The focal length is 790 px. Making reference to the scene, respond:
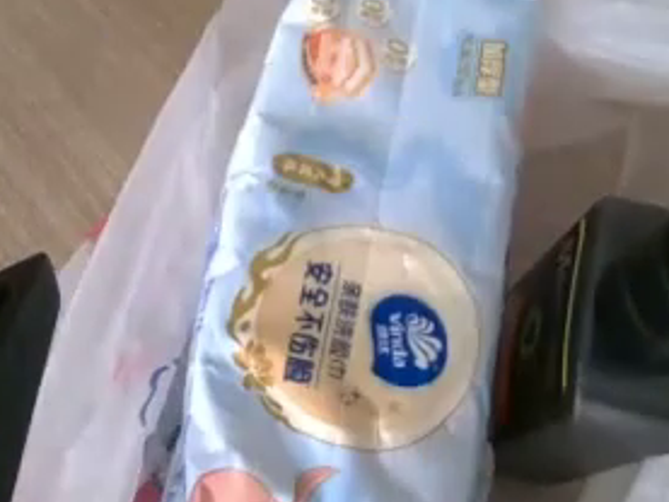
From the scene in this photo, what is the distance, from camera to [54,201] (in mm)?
263

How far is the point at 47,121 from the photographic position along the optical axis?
272 millimetres

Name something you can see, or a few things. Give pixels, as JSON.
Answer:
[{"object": "light-blue printed packet", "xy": [363, 343]}, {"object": "small black box", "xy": [592, 355]}]

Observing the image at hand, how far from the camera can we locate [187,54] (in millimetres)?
289

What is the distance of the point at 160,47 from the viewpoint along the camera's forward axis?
0.289 m

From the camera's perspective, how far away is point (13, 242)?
0.256m

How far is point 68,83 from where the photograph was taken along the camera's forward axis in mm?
279
